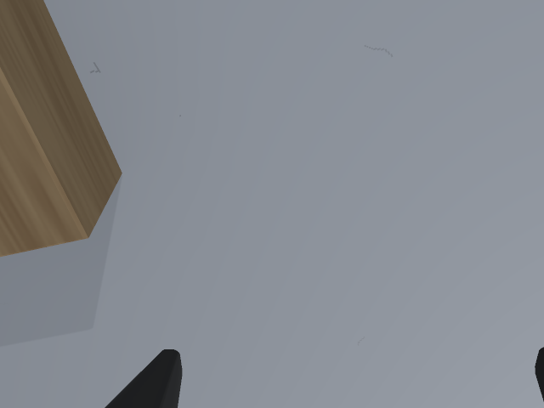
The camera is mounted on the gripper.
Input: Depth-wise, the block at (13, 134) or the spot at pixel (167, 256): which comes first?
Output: the block at (13, 134)
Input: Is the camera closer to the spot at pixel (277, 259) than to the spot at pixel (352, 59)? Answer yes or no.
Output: no
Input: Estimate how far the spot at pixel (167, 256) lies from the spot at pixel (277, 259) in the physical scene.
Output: 0.032 m
